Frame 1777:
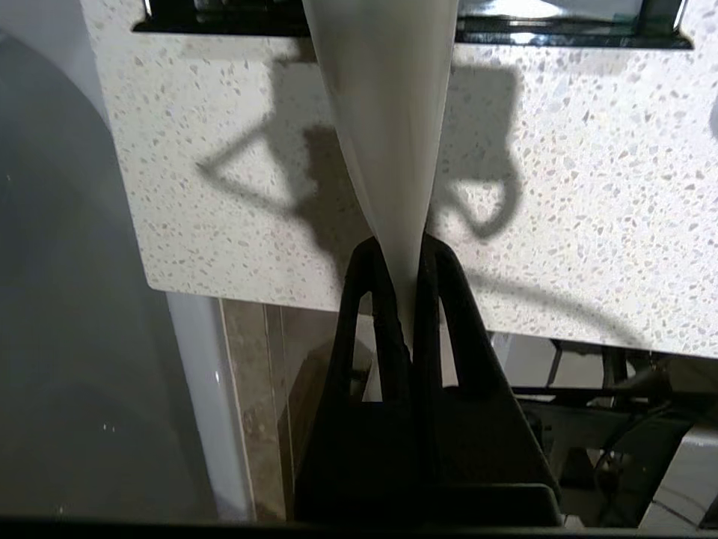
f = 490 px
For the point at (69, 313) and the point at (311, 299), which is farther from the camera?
the point at (69, 313)
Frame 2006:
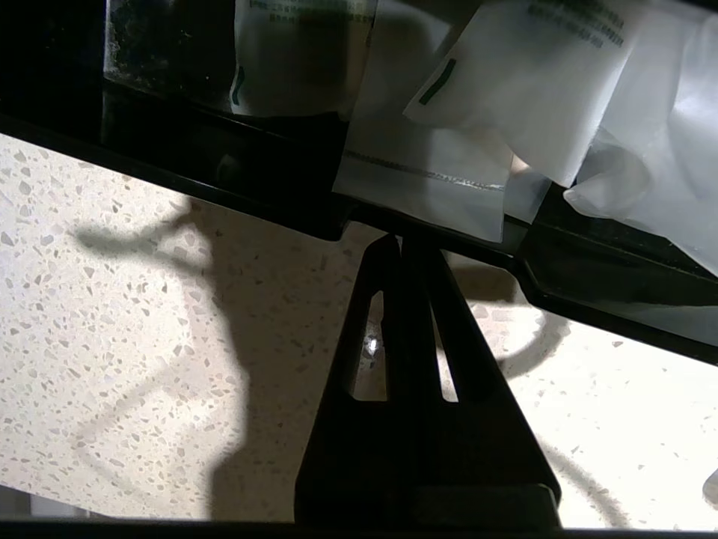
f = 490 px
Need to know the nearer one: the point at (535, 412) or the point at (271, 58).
the point at (271, 58)
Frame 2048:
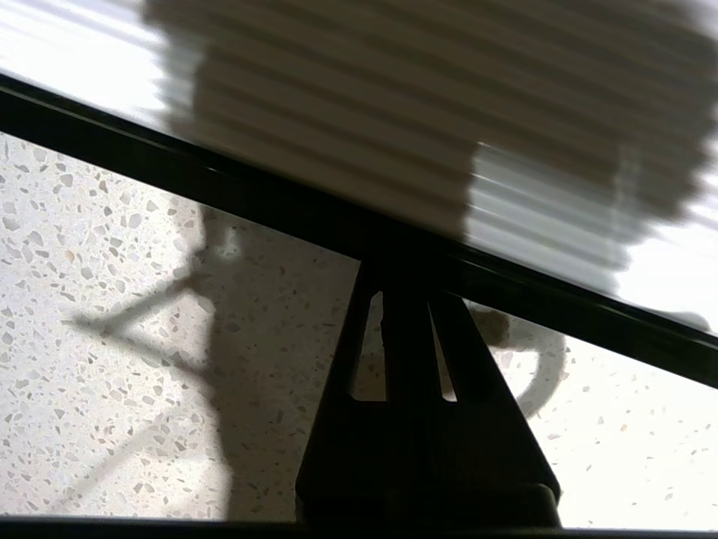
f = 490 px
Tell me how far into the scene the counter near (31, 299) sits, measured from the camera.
about 175 mm
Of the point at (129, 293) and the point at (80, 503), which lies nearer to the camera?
the point at (129, 293)
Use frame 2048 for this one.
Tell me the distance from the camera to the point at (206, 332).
about 175 mm
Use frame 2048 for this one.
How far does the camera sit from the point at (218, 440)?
about 189 mm
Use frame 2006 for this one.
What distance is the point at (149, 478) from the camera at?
about 233 mm
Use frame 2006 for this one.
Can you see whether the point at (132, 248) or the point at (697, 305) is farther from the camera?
the point at (132, 248)
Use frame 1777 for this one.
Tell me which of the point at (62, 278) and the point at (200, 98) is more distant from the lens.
the point at (62, 278)
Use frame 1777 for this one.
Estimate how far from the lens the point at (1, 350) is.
about 1123 mm
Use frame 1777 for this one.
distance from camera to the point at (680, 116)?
about 230 mm
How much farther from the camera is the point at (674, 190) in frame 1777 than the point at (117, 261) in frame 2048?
80 mm
